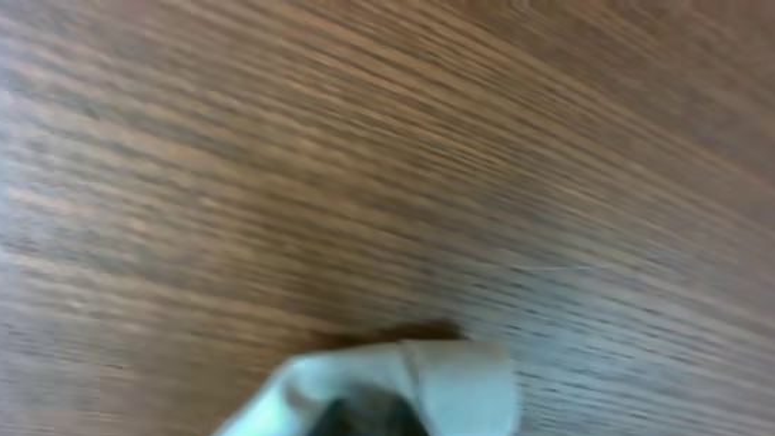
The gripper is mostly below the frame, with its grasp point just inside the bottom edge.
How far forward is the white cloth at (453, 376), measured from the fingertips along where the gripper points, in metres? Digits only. 0.014
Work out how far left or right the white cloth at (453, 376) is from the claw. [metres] right: 0.019
